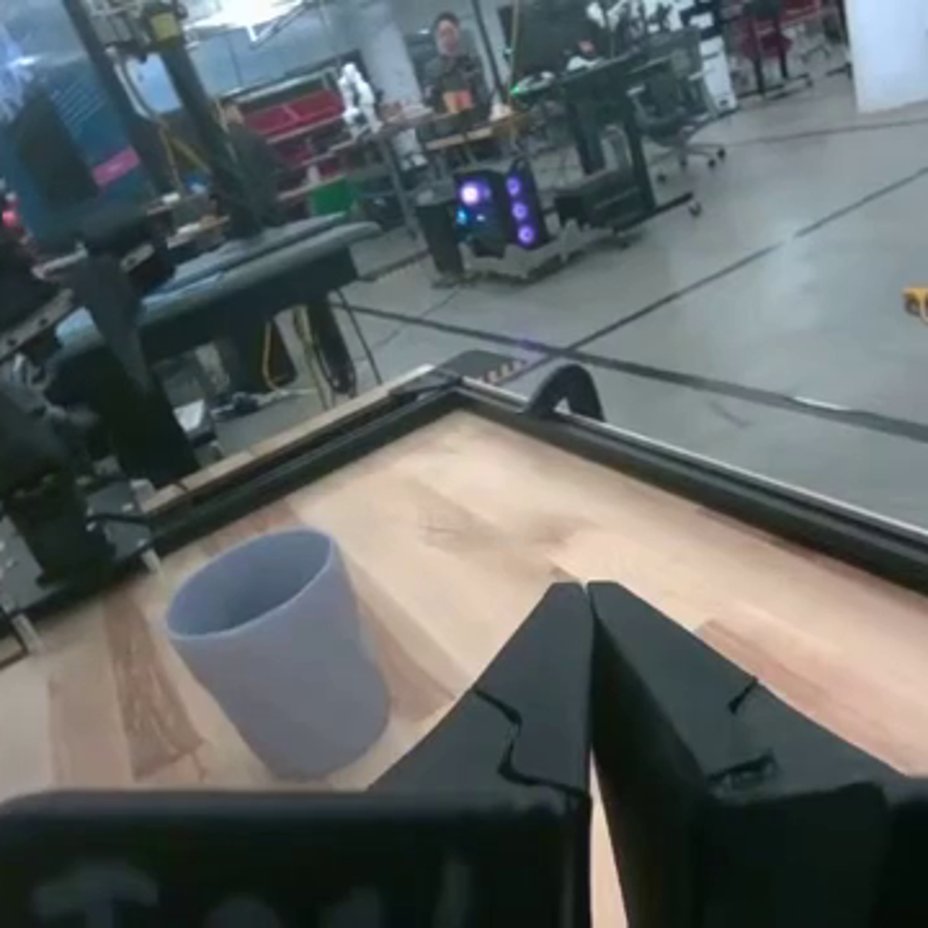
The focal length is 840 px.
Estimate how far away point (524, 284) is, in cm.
477.4
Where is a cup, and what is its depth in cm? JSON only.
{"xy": [266, 632], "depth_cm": 36.4}
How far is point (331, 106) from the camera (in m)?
5.12
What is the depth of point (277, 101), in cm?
508.1
